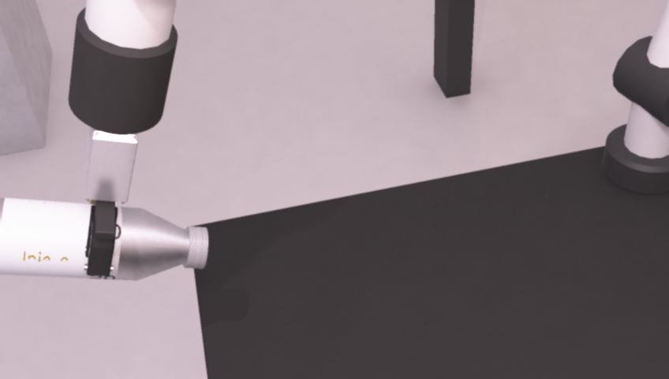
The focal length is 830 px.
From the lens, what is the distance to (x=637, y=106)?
30.85 inches

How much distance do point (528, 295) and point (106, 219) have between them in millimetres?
385

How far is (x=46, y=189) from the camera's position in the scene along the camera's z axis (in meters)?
2.206

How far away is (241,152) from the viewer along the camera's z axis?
2273 mm

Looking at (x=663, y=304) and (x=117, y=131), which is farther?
(x=663, y=304)

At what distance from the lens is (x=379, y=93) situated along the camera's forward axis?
8.018 feet

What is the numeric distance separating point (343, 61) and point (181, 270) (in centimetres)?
95.1

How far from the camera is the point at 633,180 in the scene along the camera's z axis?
31.80 inches

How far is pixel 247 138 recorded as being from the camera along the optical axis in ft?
7.610

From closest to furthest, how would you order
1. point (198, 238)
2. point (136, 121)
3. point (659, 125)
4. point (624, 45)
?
point (136, 121) → point (198, 238) → point (659, 125) → point (624, 45)

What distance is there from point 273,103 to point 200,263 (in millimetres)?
1872

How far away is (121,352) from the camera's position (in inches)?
69.88

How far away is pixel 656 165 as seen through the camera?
795mm

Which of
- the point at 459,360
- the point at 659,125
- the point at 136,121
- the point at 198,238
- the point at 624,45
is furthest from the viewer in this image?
the point at 624,45

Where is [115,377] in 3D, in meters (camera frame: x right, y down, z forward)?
(-0.454, 0.388, 1.727)

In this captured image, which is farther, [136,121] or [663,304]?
[663,304]

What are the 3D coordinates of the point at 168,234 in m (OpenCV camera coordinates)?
(-0.116, 0.032, 0.581)

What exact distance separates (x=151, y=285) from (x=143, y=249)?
1.394m

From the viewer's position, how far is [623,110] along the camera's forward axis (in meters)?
2.304

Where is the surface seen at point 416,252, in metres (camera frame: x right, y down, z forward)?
(0.077, 0.059, 0.777)

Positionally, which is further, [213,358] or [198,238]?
[213,358]

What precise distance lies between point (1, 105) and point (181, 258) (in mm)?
1841

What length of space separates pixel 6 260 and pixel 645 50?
0.573 metres
